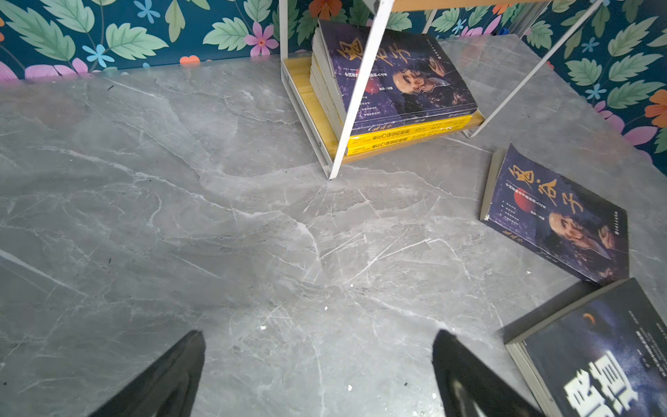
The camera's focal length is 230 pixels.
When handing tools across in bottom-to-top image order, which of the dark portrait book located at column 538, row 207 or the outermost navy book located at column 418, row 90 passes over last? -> The outermost navy book
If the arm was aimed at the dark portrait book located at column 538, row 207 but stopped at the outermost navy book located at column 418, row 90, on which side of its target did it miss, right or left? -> Left
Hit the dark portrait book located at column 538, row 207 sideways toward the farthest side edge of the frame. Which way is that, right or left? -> Left
